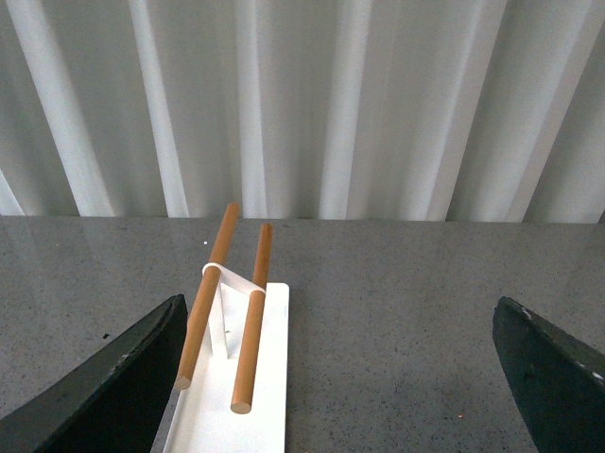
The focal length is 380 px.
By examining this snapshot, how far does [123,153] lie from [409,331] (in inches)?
21.51

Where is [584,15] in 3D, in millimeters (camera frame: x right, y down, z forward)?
(395, -303, 524)

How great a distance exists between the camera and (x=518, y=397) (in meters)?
0.09

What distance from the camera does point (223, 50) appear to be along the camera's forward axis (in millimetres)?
562

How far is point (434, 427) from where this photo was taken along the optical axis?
36.8 centimetres

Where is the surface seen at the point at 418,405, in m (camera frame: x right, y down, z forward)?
(0.120, 0.180, 0.389)

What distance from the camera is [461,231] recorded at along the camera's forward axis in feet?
2.28

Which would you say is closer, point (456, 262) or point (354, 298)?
point (354, 298)

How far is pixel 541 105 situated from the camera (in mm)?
598

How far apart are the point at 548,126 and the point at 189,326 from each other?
0.65 meters

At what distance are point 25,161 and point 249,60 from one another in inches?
16.82

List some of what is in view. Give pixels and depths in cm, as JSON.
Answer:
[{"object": "desktop", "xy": [397, 311], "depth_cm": 50.6}]

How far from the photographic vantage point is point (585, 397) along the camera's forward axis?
0.234ft

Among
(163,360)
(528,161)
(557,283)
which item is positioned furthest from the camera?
(528,161)

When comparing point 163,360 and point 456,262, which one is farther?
point 456,262

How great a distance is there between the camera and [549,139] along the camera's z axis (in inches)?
25.23

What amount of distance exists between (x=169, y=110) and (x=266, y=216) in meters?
0.24

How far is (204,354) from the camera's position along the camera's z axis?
0.43 m
